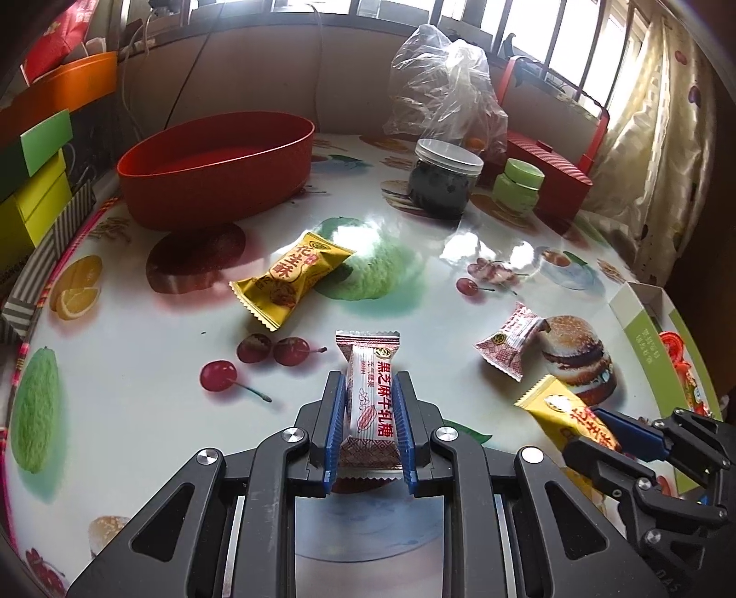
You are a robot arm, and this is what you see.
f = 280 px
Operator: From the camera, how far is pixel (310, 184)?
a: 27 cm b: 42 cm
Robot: a
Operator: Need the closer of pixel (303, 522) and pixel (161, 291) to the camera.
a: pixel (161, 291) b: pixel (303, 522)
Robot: b
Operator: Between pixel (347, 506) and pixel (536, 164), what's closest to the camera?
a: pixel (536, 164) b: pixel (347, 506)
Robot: b
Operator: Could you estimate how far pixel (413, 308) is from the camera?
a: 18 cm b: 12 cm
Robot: a
